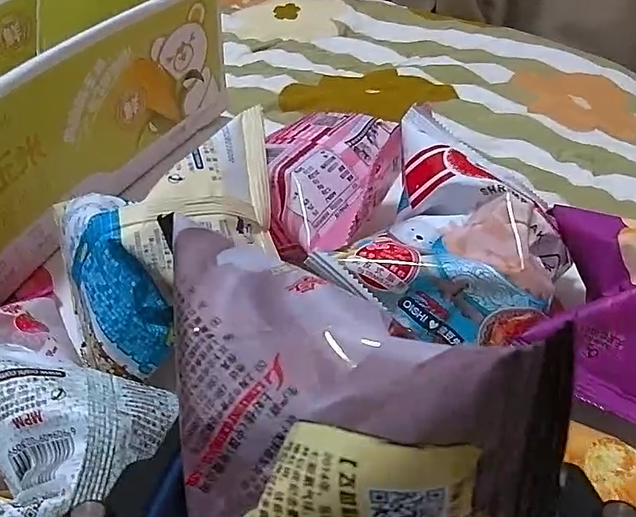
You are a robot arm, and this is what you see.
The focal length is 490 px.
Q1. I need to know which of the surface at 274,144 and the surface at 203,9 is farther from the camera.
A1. The surface at 203,9.

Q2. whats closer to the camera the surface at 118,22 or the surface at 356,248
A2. The surface at 356,248.

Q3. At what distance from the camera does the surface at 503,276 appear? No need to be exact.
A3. Roughly 17cm.

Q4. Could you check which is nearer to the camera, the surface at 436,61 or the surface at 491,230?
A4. The surface at 491,230.

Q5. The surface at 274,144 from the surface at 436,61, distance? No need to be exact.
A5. Roughly 77cm.

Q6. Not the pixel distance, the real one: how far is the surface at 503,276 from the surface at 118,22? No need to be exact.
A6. Roughly 25cm.

